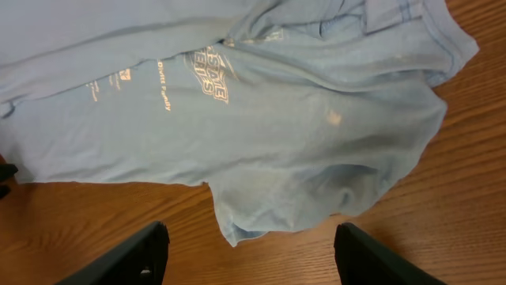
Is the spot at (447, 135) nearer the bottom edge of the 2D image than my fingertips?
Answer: No.
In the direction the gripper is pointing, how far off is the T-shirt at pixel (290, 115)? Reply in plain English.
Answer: Roughly 0.197 m.
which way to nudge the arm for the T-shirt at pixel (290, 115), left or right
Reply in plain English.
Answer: Right, judging by the image.
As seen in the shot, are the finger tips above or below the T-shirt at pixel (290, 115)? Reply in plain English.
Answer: The finger tips appear below the T-shirt at pixel (290, 115) in the shot.
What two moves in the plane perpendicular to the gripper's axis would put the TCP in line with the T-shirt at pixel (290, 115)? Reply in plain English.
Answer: It's 0.042 m to the right and 0.021 m down.
